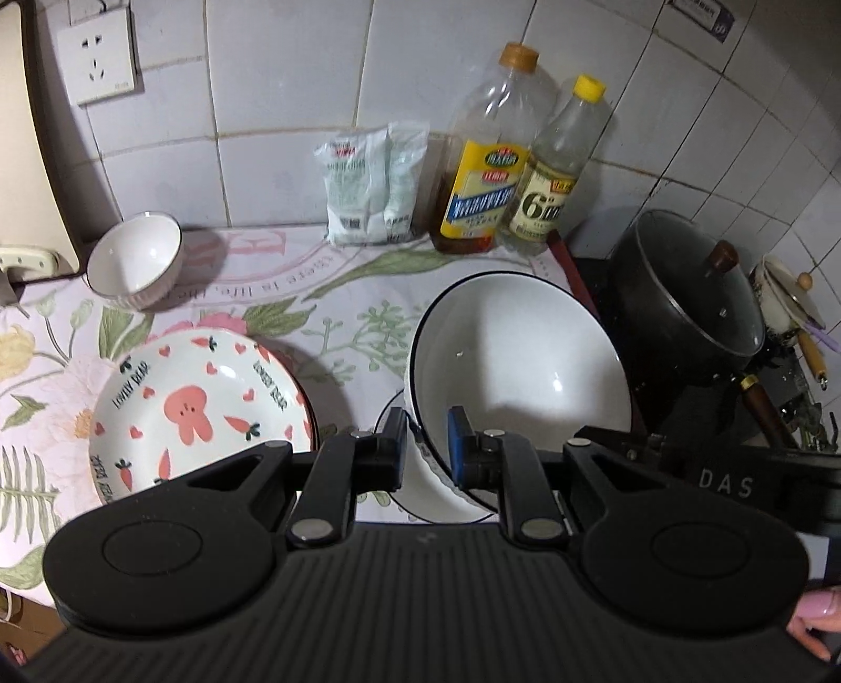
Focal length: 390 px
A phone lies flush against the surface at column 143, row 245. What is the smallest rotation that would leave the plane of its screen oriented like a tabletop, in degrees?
53
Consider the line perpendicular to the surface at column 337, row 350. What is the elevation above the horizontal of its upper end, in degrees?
90
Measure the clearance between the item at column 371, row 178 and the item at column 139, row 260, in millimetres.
156
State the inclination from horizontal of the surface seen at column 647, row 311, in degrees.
88
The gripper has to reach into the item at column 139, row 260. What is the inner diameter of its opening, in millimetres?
109
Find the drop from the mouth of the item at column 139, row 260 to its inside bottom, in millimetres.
50
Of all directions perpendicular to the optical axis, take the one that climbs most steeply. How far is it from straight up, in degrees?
57
